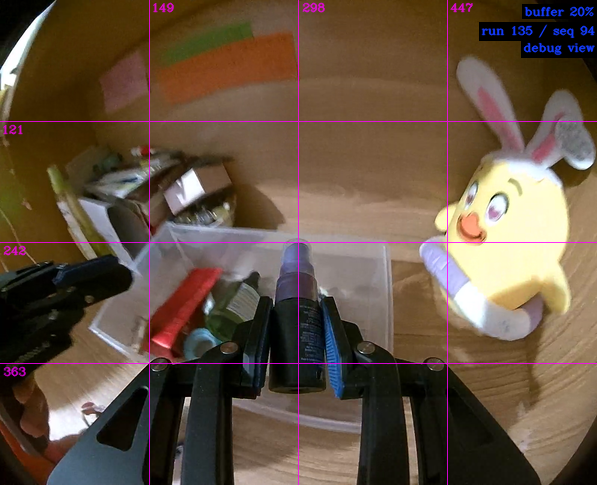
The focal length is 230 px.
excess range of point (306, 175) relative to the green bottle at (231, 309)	10.8 centimeters
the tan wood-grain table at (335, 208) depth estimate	31.6 centimeters
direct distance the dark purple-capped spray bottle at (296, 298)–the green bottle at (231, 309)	9.6 centimeters
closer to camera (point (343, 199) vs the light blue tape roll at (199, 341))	the light blue tape roll at (199, 341)
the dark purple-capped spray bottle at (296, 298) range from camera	11.2 centimeters
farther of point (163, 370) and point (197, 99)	point (197, 99)
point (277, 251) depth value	23.8 centimeters
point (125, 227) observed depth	25.7 centimeters
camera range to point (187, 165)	27.1 centimeters
